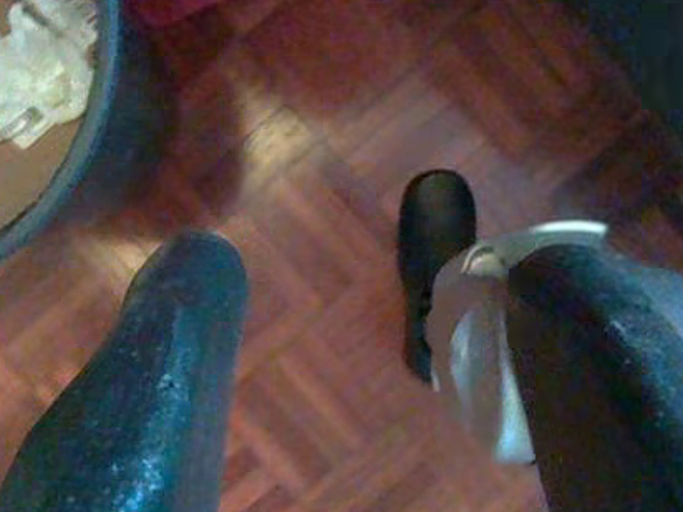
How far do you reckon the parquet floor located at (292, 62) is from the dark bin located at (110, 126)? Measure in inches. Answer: about 10.6 in
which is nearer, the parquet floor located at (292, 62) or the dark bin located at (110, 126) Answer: the dark bin
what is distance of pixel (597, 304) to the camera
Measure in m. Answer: about 0.080 m
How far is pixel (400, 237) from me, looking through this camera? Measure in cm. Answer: about 63.7 cm
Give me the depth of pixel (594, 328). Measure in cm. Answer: about 7.7 cm
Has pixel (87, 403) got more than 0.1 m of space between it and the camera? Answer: no
